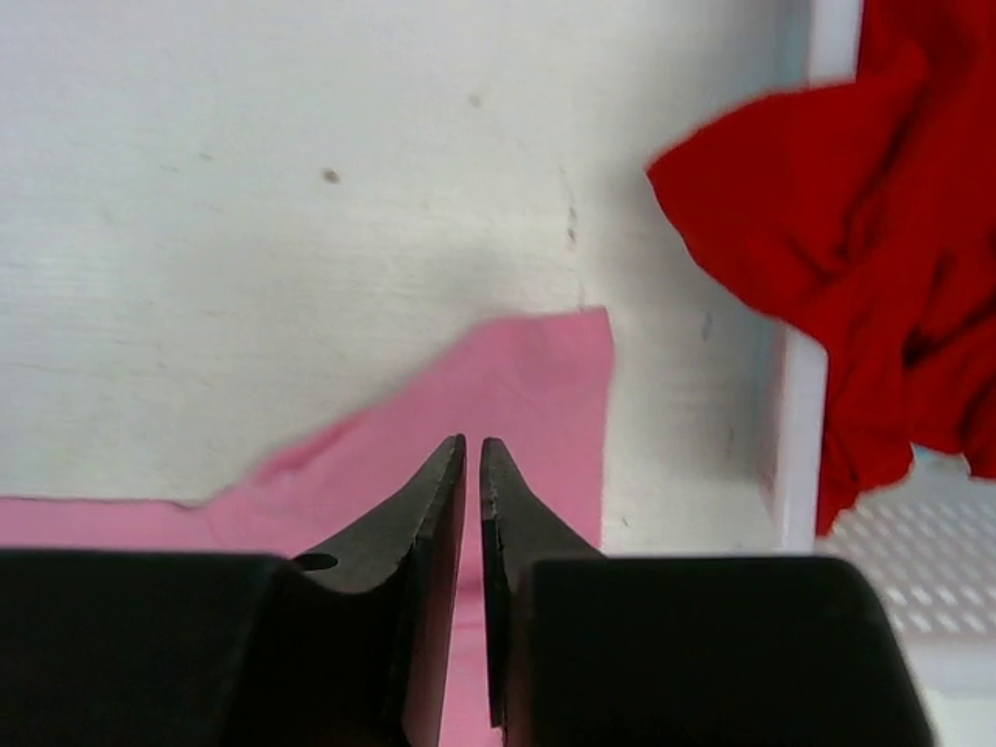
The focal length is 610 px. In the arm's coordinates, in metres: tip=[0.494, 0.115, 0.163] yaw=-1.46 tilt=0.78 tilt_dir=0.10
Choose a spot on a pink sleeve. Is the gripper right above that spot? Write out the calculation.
Pink sleeve: at (529, 389)
Going straight down, the gripper lands at: (480, 384)
Offset right in the picture ≈ 0.024 m
Offset up in the picture ≈ -0.003 m
Picture right, in the arm's axes = (cos(yaw), sin(yaw)) = (cos(-1.46), sin(-1.46)) = (0.111, -0.994)
Picture up, in the arm's axes = (-sin(yaw), cos(yaw)) = (0.994, 0.111)
Move = offset right * picture right + offset up * picture up = 0.024 * (0.111, -0.994) + (-0.003) * (0.994, 0.111) = (0.000, -0.024) m
Goal = tip + move = (0.494, 0.115) + (0.000, -0.024) = (0.494, 0.091) m
Distance to move = sqrt(0.000^2 + (-0.024)^2) = 0.024 m
Lined up (within 0.02 m)? 0.024 >= 0.02, so no
